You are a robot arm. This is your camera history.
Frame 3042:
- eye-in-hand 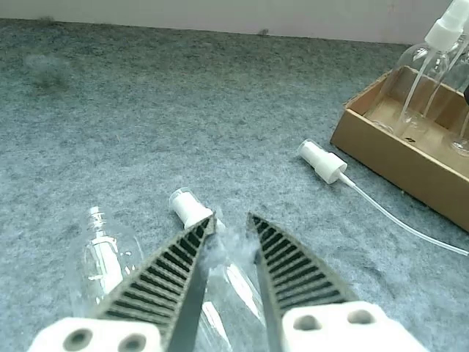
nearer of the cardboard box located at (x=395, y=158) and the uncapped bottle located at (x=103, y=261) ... uncapped bottle
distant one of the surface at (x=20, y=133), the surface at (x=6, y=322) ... surface at (x=20, y=133)
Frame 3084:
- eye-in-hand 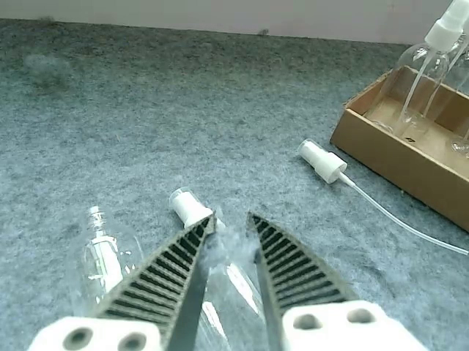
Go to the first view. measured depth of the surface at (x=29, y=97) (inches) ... 11
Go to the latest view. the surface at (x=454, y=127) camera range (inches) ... 15
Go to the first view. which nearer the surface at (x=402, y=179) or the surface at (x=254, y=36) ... surface at (x=402, y=179)
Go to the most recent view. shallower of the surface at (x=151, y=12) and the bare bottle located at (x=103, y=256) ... bare bottle located at (x=103, y=256)
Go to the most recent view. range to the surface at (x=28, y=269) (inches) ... 7
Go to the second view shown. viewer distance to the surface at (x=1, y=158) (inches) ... 9
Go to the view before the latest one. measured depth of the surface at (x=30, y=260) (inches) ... 8
